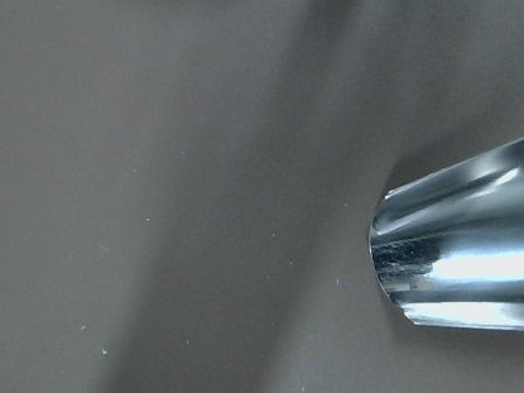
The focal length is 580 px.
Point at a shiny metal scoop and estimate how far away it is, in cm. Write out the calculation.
Location: (498, 240)
Edges: (492, 151), (492, 327)
Size in pixels = 327 − 151 = 176 px
Physical size ≈ 8.7 cm
Depth = focal length × physical size ÷ size in pixels = 580 × 8.7 ÷ 176 = 28.7 cm
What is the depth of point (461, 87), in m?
0.319
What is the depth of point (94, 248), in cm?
35.4
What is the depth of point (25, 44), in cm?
36.7
